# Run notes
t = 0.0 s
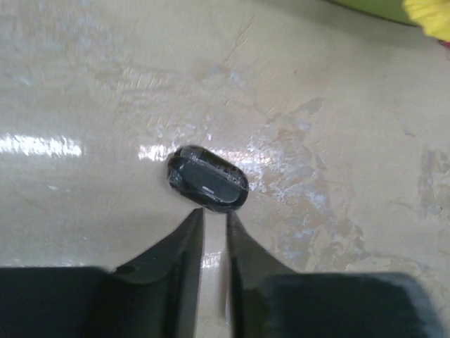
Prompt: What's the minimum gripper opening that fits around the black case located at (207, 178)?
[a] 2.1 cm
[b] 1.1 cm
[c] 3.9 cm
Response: c

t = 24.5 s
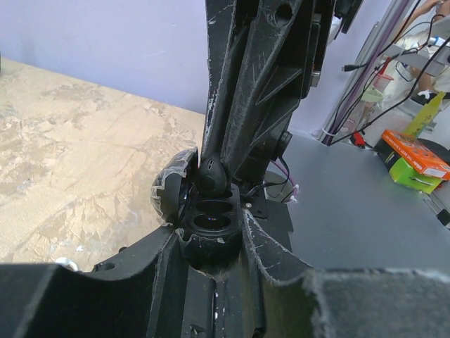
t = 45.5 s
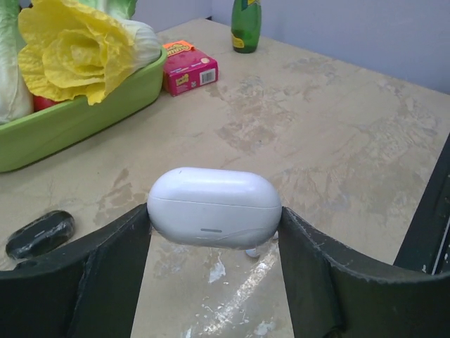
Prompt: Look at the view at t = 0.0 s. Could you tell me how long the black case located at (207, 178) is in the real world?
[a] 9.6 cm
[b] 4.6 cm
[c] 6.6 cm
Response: c

